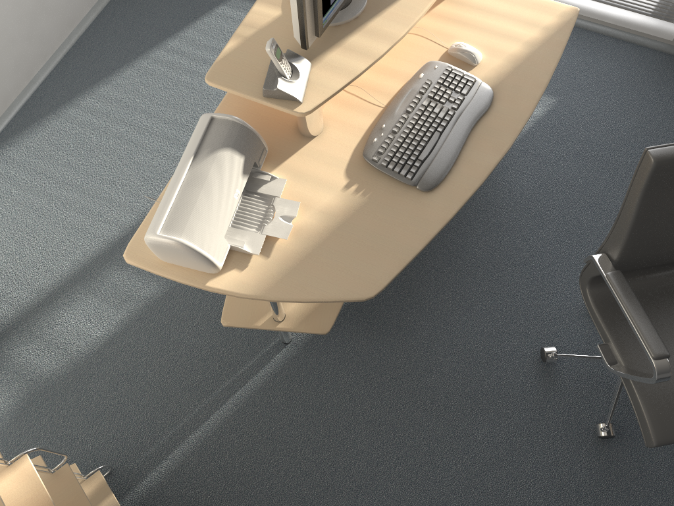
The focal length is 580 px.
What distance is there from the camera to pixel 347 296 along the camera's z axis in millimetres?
1602

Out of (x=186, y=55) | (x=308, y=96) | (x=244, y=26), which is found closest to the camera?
(x=308, y=96)

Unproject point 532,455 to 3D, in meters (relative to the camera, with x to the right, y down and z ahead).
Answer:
(0.71, 0.73, 2.11)

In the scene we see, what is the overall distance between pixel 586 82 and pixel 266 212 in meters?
1.94

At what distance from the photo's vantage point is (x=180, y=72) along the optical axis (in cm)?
290

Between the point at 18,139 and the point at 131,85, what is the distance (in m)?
0.58

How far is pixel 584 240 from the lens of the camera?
8.11 feet

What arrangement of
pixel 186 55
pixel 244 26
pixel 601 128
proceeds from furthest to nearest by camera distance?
pixel 186 55
pixel 601 128
pixel 244 26

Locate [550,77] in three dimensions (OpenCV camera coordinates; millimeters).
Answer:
(701, -576, 1917)

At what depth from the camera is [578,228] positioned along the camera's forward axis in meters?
2.50

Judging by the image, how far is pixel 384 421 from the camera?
217cm

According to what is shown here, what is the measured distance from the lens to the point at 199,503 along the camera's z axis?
2.06m

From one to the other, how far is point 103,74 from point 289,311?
1700mm

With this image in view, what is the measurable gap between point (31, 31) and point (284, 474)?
2.31 metres

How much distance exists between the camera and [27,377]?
7.42 feet

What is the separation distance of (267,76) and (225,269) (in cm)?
57

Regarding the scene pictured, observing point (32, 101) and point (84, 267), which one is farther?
point (32, 101)

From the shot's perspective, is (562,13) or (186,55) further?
(186,55)

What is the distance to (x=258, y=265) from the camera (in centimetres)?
164

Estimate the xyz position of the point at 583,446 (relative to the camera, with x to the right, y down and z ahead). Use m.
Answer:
(0.90, 0.70, 2.12)

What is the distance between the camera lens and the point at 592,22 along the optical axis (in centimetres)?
296

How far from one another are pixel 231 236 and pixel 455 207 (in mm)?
657

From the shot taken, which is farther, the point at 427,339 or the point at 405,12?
the point at 427,339
